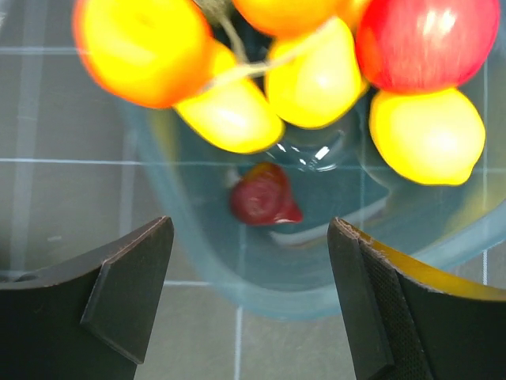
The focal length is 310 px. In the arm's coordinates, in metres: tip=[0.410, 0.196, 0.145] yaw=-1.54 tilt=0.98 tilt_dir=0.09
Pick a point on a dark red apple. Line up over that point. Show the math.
Dark red apple: pixel (261, 198)
Going straight down, the gripper lands at: (260, 224)
Error right in the image ~ 0.001 m
Error up in the image ~ 0.019 m
Image right, in the arm's axes = (cos(yaw), sin(yaw)) = (cos(-1.54), sin(-1.54)) = (0.031, -1.000)
Image up, in the arm's axes = (-sin(yaw), cos(yaw)) = (1.000, 0.031)
Move = error right * image right + error up * image up = 0.001 * (0.031, -1.000) + 0.019 * (1.000, 0.031) = (0.019, 0.000) m
Target = tip + move = (0.410, 0.196) + (0.019, 0.000) = (0.429, 0.196) m
Length of the move = sqrt(0.019**2 + 0.000**2) = 0.019 m
Already lined up (within 0.02 m)? 0.019 < 0.02, so yes
